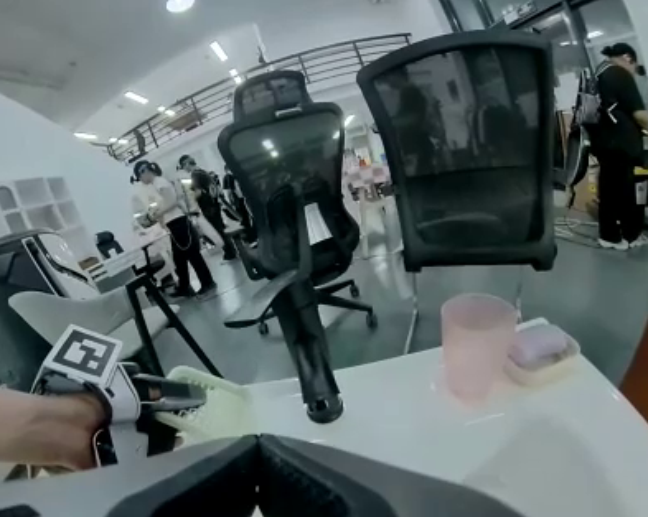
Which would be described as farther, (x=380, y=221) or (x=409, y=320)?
(x=380, y=221)

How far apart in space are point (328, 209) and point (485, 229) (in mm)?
593

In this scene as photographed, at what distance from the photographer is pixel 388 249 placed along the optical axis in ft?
7.54

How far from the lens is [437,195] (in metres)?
0.76

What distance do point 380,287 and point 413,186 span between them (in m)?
0.95

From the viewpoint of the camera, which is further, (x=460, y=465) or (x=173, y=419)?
(x=173, y=419)

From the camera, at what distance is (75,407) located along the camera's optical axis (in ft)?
0.39

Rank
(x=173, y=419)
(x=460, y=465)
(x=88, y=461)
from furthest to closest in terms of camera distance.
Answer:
(x=173, y=419), (x=460, y=465), (x=88, y=461)

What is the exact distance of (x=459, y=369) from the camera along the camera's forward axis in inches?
9.58

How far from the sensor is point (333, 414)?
252 mm

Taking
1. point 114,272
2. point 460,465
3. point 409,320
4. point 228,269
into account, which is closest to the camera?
point 460,465

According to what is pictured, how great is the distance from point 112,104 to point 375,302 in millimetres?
6938

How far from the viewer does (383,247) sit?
7.785 ft

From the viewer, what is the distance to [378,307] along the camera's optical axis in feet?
4.61

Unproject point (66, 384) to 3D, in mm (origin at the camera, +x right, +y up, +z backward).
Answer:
(-227, -104, -127)

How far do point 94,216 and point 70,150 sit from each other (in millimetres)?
1009

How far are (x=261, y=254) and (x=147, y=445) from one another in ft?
2.96

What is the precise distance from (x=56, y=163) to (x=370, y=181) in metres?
3.42

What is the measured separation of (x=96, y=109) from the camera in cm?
405.8

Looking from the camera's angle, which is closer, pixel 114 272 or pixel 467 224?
pixel 467 224

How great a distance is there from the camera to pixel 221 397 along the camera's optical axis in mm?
273

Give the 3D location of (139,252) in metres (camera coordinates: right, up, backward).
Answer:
(-2.089, 0.157, -2.392)

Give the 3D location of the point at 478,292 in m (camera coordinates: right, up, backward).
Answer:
(0.852, -0.150, -1.317)
